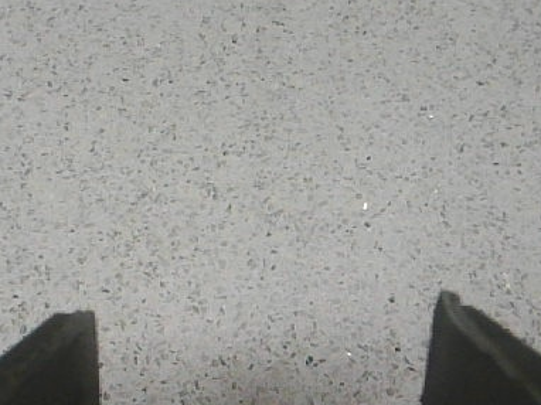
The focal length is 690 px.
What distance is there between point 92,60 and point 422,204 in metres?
0.163

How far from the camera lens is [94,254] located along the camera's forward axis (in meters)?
0.276

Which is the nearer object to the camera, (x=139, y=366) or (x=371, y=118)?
(x=139, y=366)

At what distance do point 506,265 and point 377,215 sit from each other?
0.178 feet

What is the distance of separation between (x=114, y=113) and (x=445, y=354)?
0.230 meters

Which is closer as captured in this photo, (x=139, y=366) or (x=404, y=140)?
(x=139, y=366)

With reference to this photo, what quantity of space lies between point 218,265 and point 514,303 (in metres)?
0.116

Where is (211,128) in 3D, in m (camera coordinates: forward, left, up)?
(0.305, 0.026, 0.033)

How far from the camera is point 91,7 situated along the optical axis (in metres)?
0.335

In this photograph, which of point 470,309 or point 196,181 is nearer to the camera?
point 470,309

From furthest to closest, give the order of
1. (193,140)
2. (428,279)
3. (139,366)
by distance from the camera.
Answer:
(193,140), (428,279), (139,366)

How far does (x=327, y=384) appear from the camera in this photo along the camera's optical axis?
0.256m

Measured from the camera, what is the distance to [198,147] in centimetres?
30.1

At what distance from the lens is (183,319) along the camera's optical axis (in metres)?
0.265

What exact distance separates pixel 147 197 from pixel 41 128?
0.059 meters

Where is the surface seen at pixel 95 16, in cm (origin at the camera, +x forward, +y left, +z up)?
(33.3, 8.4, 9.0)

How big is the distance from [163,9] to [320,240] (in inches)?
5.58

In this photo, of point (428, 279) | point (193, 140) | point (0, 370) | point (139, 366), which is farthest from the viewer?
point (193, 140)

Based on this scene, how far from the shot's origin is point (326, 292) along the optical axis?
0.272m

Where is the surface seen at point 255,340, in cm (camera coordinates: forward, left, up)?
(26.2, 0.6, -5.2)

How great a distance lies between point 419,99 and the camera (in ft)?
1.042

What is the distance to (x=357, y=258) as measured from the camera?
0.917ft

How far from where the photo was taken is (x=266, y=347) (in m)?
0.261
